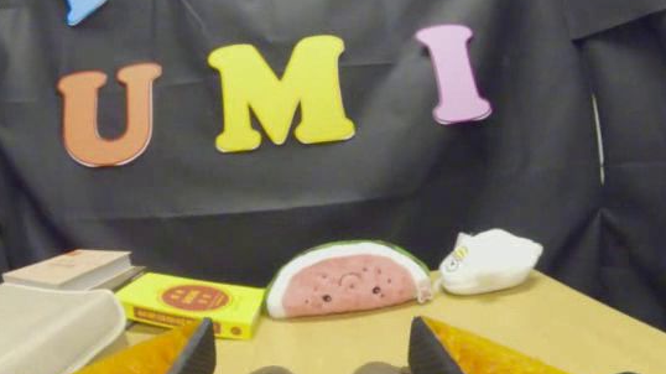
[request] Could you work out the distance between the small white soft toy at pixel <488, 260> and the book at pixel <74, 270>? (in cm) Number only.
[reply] 77.5
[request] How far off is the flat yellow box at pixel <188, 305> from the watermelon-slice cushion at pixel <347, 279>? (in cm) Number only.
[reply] 28.4
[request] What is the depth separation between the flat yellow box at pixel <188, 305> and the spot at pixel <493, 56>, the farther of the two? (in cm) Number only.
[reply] 34.5
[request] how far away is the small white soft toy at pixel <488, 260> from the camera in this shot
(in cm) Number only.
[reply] 67.0
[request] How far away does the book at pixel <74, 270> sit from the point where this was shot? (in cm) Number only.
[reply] 64.3
